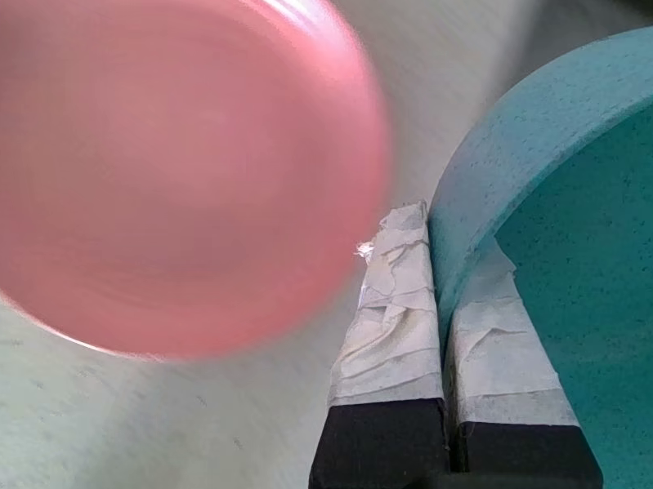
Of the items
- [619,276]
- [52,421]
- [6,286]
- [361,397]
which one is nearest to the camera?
[361,397]

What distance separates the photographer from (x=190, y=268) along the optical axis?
276 millimetres

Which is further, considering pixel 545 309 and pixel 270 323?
pixel 270 323

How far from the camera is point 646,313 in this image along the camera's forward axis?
0.493 ft

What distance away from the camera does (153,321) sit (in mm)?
266

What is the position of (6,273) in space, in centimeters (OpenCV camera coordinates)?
(-13.7, 1.3, 24.4)

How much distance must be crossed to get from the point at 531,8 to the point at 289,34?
0.138 meters

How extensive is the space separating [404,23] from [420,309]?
219 mm

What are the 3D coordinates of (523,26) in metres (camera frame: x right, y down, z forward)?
(0.109, -0.121, 0.284)

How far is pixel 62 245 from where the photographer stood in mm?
258

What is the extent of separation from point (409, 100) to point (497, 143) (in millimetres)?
187

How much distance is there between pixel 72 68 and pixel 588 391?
24.1cm

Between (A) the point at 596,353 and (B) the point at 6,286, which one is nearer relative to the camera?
(A) the point at 596,353

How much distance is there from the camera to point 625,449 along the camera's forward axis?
0.136 meters

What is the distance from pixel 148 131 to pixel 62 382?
0.467 ft

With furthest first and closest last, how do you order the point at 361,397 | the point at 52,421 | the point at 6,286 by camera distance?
the point at 52,421
the point at 6,286
the point at 361,397

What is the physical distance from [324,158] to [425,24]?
88 mm

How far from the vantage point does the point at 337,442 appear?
0.073 m

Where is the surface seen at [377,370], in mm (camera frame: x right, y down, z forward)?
(8, 20, 83)

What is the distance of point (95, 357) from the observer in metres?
0.293

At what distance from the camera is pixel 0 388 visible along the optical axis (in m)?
0.291

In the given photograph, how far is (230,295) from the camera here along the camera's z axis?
0.275m
